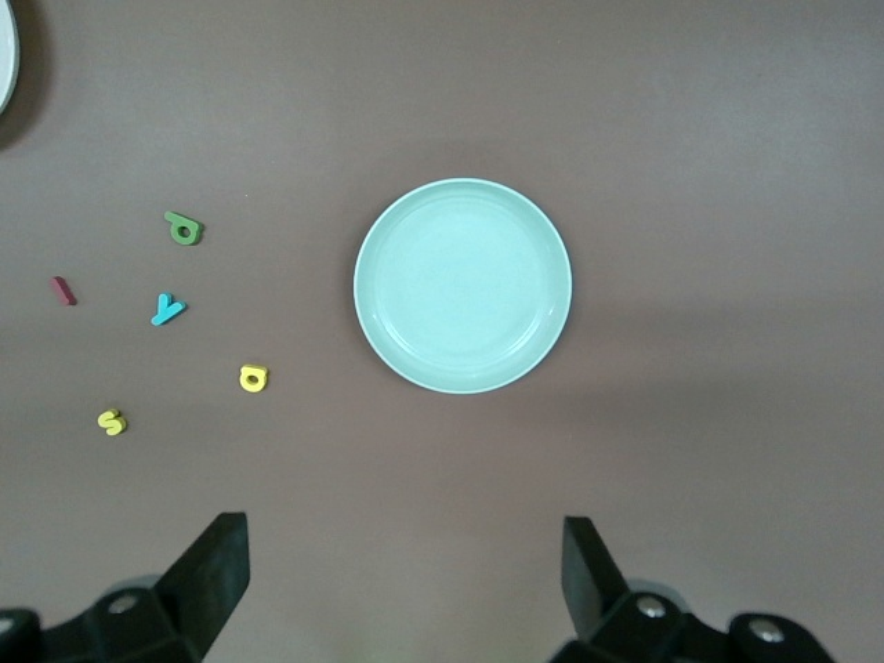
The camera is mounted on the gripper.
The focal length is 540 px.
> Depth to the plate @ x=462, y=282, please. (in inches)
Roughly 19.9 in from the viewpoint.
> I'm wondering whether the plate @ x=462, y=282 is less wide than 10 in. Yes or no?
Yes.
